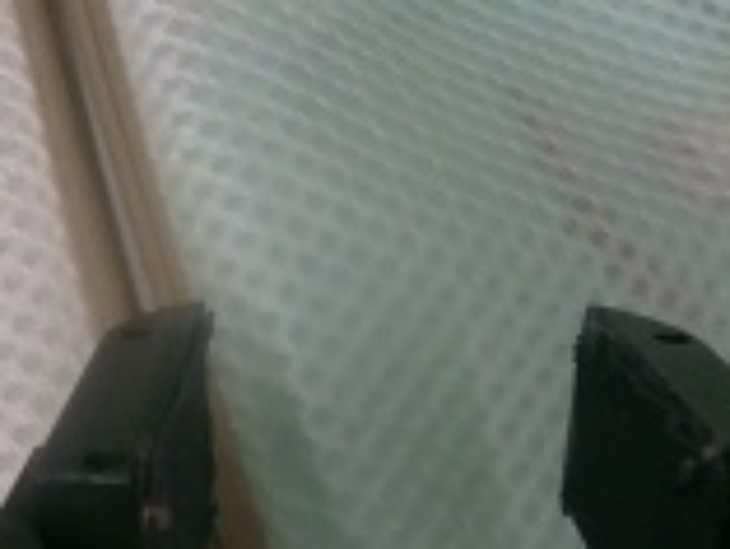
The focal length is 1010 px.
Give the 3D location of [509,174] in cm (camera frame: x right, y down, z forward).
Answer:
(2.1, -1.5, 15.6)

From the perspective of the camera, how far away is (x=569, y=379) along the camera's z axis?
0.456ft

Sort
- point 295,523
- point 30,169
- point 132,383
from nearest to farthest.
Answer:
point 132,383, point 295,523, point 30,169

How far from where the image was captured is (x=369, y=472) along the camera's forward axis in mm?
138

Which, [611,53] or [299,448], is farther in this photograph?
[611,53]

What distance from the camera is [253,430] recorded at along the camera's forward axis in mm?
133

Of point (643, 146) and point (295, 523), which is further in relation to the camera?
point (643, 146)

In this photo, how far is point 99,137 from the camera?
150mm

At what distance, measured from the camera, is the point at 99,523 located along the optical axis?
7.1 centimetres

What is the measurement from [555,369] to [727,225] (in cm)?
3.7

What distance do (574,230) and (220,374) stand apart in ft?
0.188

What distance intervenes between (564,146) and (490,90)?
0.047 ft

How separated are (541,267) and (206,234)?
0.049m

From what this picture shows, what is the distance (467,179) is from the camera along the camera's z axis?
0.154 m

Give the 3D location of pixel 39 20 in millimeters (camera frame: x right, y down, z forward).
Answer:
(-50, -39, 155)

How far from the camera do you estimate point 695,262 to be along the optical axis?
15.2 centimetres

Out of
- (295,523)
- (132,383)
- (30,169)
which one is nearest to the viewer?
(132,383)

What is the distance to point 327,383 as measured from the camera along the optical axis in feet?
0.458

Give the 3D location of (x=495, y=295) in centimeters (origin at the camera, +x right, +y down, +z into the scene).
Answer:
(1.8, 0.3, 14.8)

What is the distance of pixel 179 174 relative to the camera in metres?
0.148

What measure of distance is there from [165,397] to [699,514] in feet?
0.141
